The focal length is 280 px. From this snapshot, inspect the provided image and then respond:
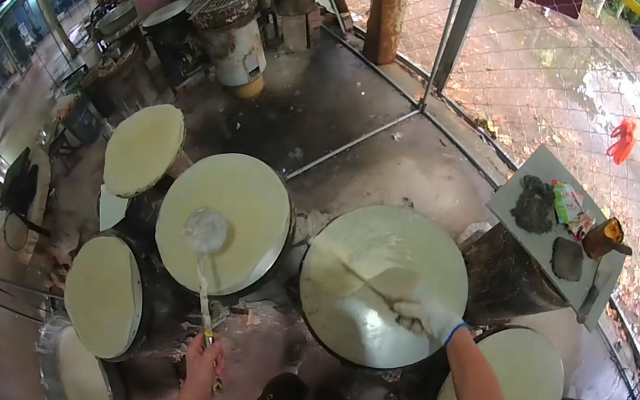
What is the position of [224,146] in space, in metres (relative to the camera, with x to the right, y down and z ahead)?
(-0.706, -0.380, 1.942)

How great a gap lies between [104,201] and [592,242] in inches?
77.58

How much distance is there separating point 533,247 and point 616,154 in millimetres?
1248

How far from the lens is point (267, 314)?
4.453ft

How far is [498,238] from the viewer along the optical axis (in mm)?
726

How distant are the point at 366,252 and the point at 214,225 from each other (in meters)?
0.343

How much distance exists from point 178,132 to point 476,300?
119.6 cm

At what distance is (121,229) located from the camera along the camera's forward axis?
1.119 m

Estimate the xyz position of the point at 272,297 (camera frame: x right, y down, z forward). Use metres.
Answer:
(-0.161, 0.315, 0.869)

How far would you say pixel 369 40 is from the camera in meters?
2.136

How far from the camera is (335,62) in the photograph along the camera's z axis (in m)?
2.157

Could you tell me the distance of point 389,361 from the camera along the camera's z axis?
1.751 feet

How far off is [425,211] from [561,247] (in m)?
1.038

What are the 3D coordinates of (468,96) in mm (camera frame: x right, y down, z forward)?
(1265, -893, 2063)

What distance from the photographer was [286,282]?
34.13 inches

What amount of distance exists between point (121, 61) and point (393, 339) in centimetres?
232.4

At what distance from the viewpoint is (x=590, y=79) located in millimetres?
2521

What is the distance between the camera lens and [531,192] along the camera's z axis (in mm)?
561
